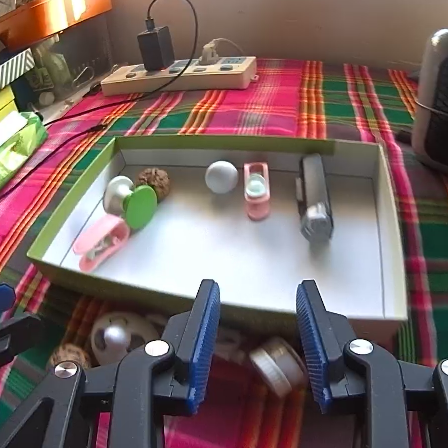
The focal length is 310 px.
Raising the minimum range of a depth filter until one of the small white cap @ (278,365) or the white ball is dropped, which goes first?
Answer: the small white cap
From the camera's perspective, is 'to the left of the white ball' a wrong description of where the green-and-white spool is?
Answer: no
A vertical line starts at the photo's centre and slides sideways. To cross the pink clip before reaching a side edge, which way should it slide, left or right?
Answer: left
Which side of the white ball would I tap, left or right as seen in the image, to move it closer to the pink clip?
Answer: right
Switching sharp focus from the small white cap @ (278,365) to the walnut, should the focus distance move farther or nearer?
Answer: farther
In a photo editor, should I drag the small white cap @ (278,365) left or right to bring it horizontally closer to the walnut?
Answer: left
